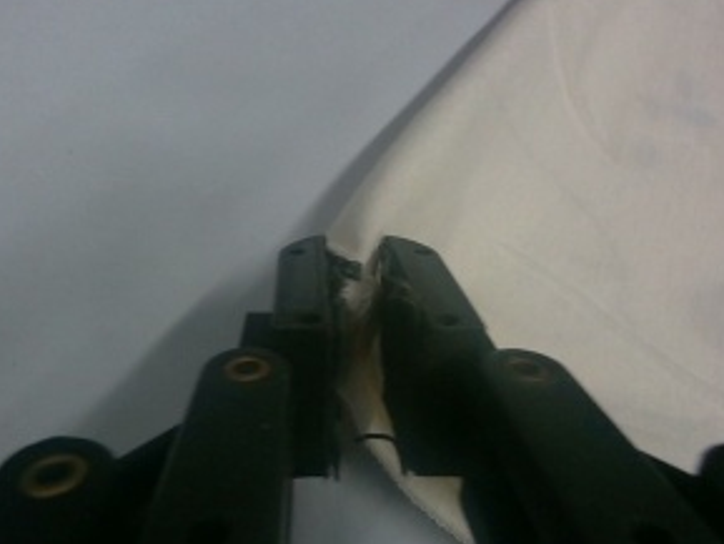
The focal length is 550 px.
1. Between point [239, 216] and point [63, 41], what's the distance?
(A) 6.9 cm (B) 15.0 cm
(A)
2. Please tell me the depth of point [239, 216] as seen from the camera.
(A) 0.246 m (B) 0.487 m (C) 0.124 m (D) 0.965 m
(C)
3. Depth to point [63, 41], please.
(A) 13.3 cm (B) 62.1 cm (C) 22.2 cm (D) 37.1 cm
(A)
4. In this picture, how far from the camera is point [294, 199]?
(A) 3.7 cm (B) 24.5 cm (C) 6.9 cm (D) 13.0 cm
(D)
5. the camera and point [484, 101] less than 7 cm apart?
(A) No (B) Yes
(A)
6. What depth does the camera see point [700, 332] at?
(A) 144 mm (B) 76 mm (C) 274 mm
(A)
